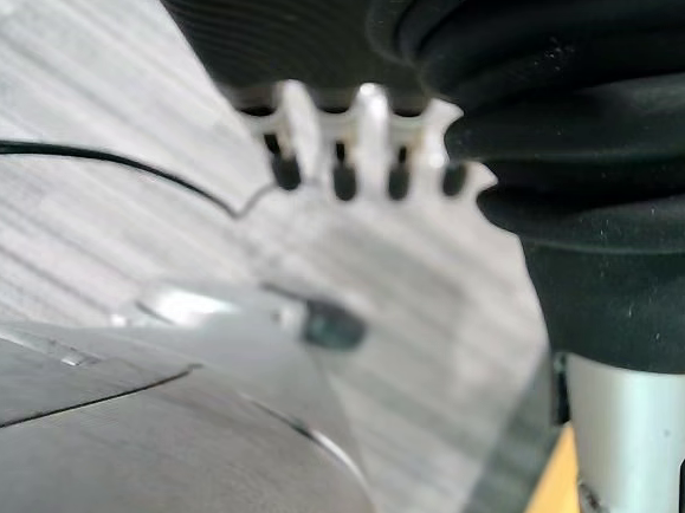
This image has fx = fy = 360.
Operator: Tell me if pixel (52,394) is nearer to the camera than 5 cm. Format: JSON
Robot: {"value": false}
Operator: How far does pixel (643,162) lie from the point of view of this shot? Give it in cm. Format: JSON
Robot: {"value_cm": 4.8}
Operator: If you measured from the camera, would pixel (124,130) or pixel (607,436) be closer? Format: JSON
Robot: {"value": "pixel (607,436)"}
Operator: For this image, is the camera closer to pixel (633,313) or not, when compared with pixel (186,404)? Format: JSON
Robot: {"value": true}
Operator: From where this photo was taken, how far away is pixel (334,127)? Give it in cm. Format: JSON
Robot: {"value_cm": 15.1}
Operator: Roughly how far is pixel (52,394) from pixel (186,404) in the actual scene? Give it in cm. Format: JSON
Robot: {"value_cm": 3.4}
